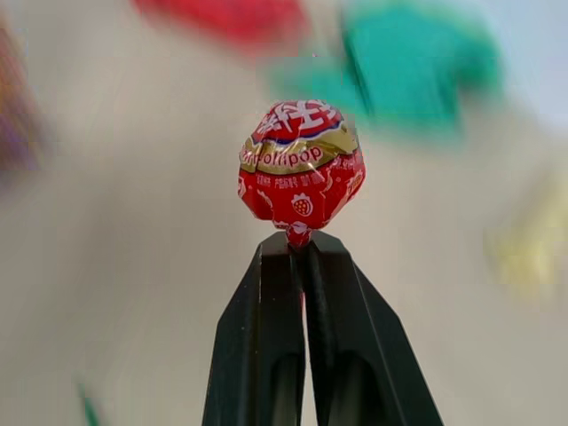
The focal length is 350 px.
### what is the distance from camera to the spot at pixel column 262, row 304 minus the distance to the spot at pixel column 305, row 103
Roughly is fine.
Approximately -20 millimeters.

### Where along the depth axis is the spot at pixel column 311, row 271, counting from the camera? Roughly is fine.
Approximately 75 millimeters.

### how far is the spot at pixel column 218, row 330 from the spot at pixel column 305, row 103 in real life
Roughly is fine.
Approximately 56 millimeters.

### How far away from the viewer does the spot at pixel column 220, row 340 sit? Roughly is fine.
Approximately 64 millimeters.

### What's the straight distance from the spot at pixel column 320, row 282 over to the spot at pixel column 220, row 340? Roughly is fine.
Approximately 22 millimeters.

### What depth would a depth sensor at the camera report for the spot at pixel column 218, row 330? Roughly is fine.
Approximately 67 millimeters.

